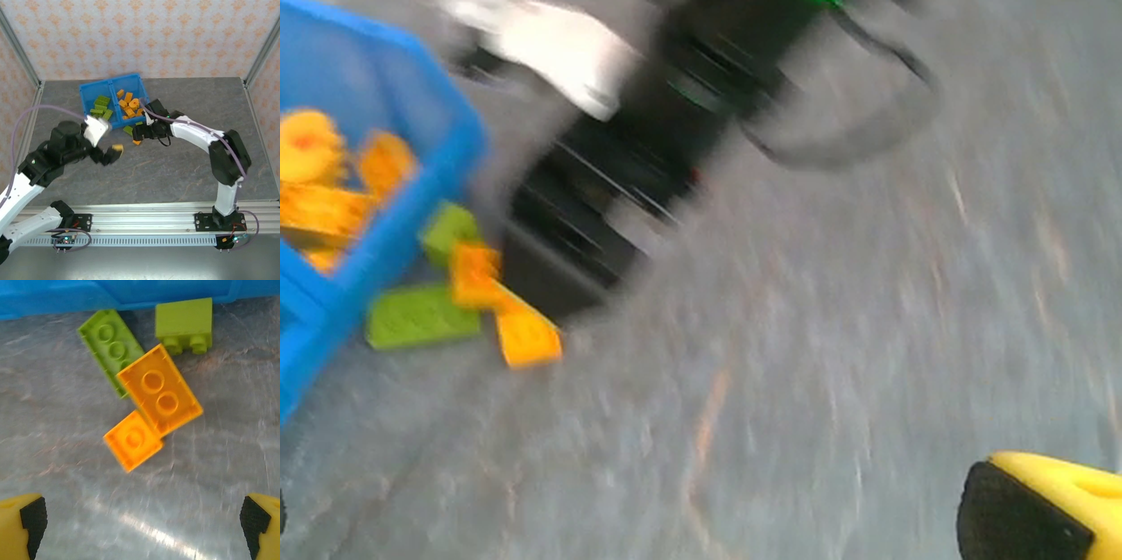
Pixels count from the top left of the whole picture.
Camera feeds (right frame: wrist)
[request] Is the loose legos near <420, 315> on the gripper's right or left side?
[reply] left
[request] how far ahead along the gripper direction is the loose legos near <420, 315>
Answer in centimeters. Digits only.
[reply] 28
